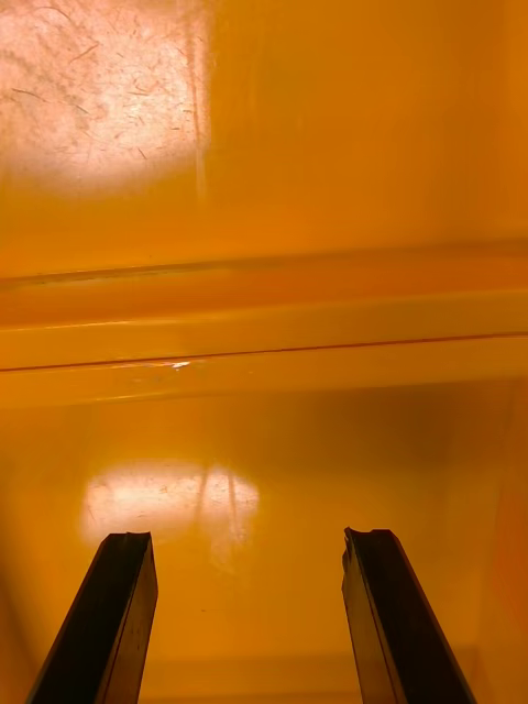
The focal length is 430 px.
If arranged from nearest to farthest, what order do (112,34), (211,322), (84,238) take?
(211,322) < (112,34) < (84,238)

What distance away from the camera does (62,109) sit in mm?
176

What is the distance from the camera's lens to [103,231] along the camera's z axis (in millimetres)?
193

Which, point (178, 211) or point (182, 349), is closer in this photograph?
point (182, 349)

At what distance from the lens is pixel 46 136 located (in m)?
0.18

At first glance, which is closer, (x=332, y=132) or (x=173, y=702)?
(x=332, y=132)

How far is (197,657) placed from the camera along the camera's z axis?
0.942 ft

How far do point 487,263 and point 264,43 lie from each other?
122 mm

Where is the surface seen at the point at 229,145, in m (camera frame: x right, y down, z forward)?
(-0.010, -0.082, 0.181)

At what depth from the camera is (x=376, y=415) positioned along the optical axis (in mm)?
222

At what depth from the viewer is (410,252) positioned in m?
0.19

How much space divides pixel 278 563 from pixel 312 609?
0.04 m

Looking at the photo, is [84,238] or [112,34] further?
[84,238]

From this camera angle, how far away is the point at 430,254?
7.36 inches

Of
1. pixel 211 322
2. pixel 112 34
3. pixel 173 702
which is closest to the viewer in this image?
pixel 211 322

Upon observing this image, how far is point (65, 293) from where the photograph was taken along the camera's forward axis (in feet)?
0.59

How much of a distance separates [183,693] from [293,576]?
0.435 feet

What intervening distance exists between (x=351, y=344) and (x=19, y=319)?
0.378ft

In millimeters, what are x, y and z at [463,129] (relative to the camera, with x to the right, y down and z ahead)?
(87, -88, 177)

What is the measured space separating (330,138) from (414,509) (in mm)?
200

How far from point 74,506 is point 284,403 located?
13.6 centimetres

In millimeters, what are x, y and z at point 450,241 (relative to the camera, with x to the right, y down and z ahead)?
(88, -45, 192)

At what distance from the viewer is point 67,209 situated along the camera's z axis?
0.622ft
